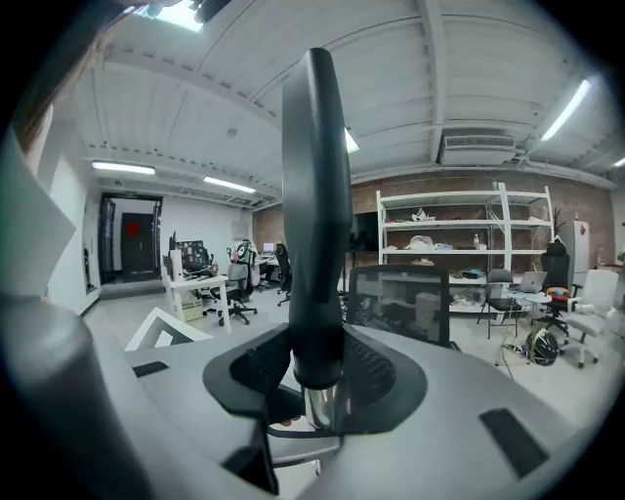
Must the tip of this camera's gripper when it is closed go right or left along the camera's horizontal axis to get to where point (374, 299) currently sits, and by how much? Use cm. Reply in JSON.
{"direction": "right", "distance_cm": 29.3}

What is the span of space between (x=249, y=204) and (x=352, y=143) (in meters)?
4.71

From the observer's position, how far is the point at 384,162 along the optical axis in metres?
2.87

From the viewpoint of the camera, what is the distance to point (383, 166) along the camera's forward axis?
9.960 feet

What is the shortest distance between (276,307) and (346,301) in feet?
4.41

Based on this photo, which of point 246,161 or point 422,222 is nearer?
point 422,222

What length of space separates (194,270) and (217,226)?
4209 millimetres

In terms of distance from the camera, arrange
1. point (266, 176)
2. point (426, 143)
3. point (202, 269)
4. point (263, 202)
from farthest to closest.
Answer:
1. point (263, 202)
2. point (266, 176)
3. point (426, 143)
4. point (202, 269)

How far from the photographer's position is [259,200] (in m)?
5.12

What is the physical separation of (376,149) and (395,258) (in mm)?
2206

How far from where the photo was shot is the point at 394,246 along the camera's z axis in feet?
8.89

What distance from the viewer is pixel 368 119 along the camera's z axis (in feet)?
5.62

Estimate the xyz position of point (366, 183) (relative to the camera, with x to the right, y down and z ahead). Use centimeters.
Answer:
(116.7, -164.8, 316.0)

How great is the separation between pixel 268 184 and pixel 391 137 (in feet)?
11.37

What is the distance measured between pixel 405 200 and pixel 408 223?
1.503ft

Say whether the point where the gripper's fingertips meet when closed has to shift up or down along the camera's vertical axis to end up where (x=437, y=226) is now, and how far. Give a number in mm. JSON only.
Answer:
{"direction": "up", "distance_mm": 530}

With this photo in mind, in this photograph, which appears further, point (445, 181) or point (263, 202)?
point (263, 202)

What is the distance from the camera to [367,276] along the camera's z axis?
0.74 meters

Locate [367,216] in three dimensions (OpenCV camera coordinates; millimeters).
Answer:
(987, -723, 2727)

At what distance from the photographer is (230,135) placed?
188.3 centimetres

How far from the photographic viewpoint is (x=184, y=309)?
1.79 m

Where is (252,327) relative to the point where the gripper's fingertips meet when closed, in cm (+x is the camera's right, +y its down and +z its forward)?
(-94.3, 104.2, 184.9)

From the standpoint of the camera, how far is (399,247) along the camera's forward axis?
9.043 feet

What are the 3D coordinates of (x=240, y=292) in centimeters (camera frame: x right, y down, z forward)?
(-115.0, 58.9, 206.0)

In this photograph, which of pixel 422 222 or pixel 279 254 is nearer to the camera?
pixel 422 222

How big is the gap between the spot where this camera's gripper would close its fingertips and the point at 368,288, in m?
0.68

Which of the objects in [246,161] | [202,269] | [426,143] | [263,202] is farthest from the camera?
[263,202]
